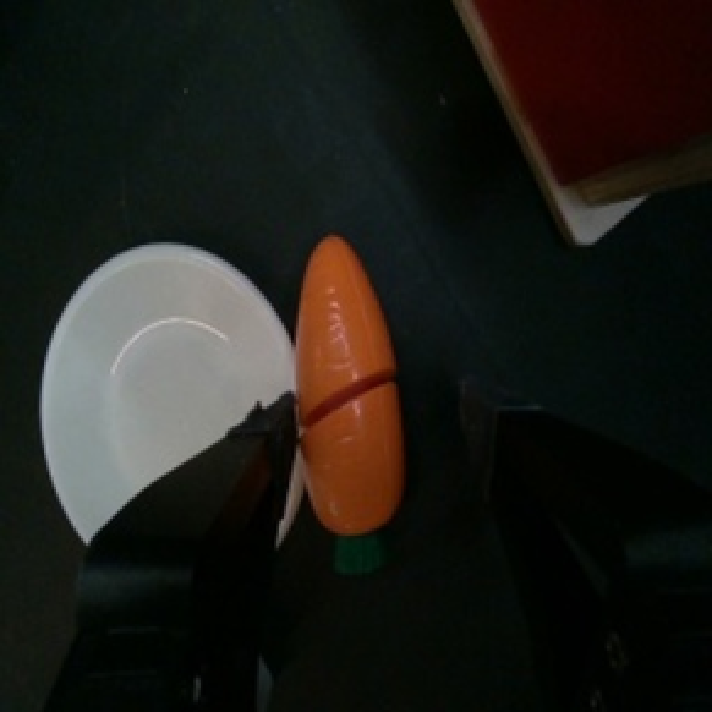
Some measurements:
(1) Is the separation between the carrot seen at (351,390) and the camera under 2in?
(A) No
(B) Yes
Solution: (A)
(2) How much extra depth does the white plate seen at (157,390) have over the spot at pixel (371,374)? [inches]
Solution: 0.9in
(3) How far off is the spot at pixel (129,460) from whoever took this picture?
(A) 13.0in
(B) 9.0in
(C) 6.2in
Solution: (C)
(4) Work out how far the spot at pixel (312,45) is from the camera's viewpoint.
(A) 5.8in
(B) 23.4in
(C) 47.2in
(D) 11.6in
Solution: (A)
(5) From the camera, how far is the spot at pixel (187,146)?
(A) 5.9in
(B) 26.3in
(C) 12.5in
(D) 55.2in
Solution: (A)
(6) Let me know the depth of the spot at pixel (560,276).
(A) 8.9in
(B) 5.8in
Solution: (B)
